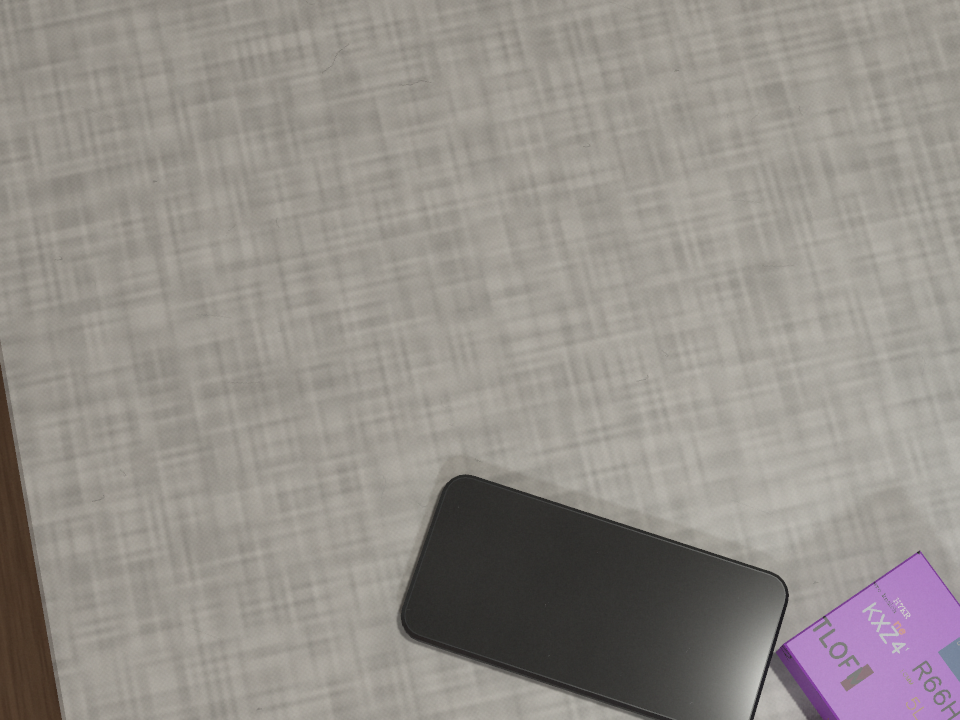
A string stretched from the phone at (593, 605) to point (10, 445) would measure 103.1 cm.
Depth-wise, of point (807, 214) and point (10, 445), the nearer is point (807, 214).
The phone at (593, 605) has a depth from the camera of 88.8 cm.
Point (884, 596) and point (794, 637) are 4.0 cm apart.
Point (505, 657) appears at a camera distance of 88.3 cm.
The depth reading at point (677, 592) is 89.0 cm.
